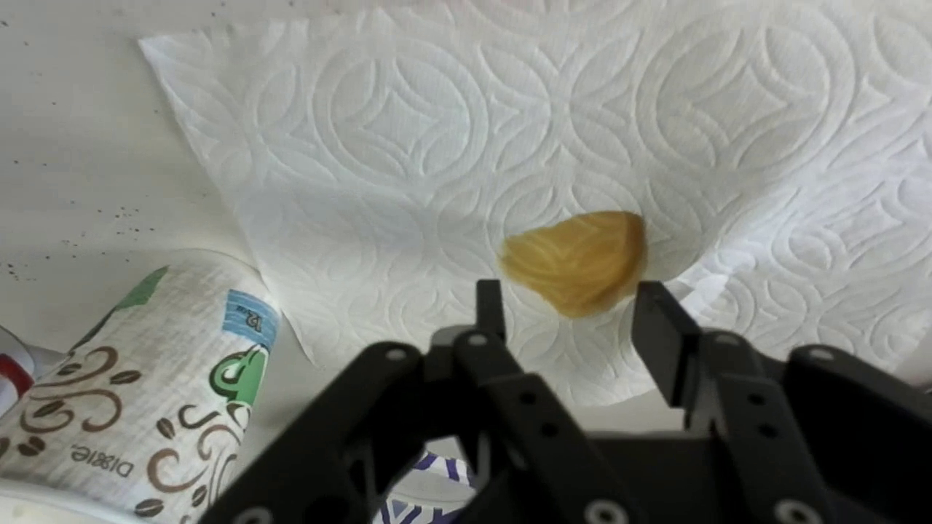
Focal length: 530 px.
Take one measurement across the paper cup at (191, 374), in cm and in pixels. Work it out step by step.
Physical size ~ 10.4 cm
Edges: (73, 495), (269, 296)
Size in pixels = sqrt((269 - 73)**2 + (495 - 296)**2) = 279 px
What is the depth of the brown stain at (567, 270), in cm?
21.2
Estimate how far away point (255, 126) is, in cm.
19.1
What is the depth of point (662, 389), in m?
0.14
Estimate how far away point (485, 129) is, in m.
0.18
